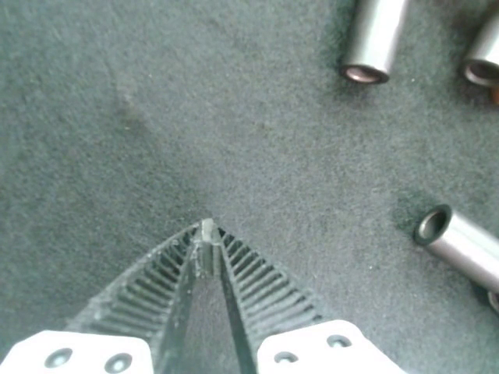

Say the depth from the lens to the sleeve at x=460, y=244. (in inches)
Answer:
4.7 inches
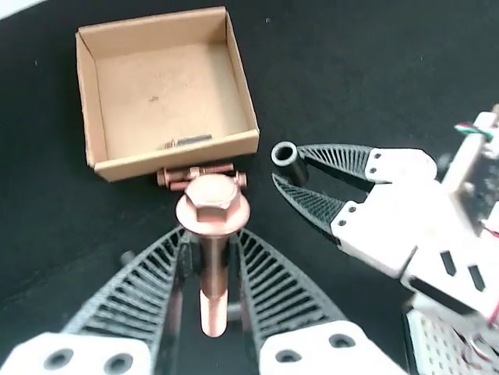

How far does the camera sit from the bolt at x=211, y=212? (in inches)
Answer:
4.2 inches
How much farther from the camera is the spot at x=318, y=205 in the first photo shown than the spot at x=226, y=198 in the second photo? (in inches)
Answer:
0.9 inches
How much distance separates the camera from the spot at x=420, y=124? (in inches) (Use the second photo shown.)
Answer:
15.3 inches
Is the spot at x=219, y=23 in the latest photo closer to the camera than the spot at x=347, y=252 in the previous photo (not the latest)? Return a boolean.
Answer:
false
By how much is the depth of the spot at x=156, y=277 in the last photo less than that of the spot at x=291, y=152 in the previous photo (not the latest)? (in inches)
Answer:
1.1 inches
